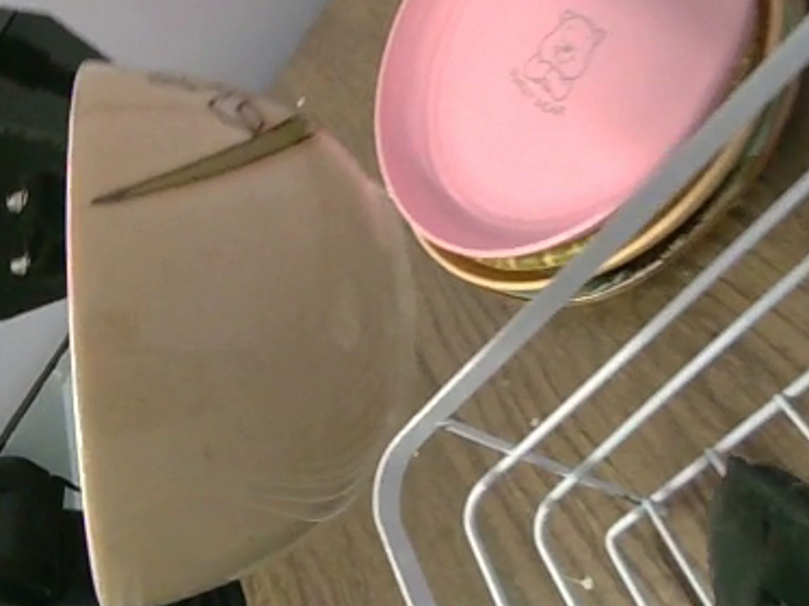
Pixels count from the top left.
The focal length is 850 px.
Question: Is the right half of the image free of the part of the dish rack at (645, 542)?
Answer: No

Question: Should the operator aim the camera further right or left to push the dish rack at (645, 542) out of the frame sooner?
Answer: Left

Question: If this photo were cut into a left photo and a right photo, which one, left or right, would the pink plate at (574, 27) mostly fit into?
Answer: Right

